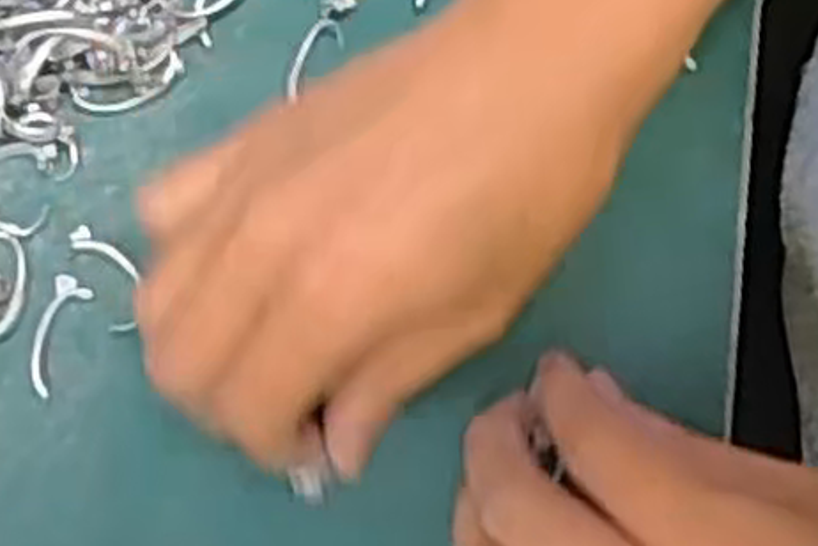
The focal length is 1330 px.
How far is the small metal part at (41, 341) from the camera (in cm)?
33.2
